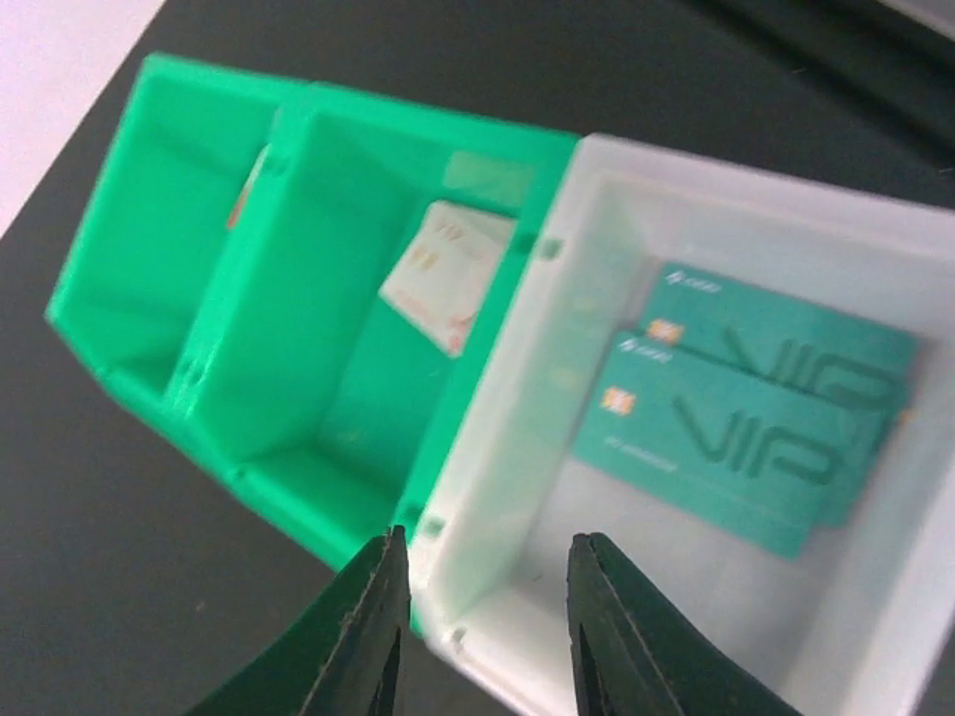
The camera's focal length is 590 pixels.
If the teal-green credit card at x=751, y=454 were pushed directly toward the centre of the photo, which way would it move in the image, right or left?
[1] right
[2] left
2

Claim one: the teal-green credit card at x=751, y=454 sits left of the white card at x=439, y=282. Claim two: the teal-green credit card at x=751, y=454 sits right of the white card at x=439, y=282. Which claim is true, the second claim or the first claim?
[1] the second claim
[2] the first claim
1

